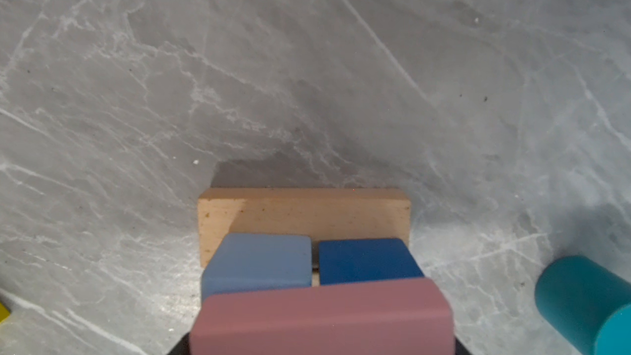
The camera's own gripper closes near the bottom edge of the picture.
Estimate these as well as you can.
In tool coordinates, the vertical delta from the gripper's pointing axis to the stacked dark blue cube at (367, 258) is 0.5 inches up.
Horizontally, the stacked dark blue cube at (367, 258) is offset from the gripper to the right.
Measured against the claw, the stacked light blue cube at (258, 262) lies left.
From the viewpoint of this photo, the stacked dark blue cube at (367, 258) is 4.2 inches away.
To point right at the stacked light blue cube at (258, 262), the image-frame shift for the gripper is up.
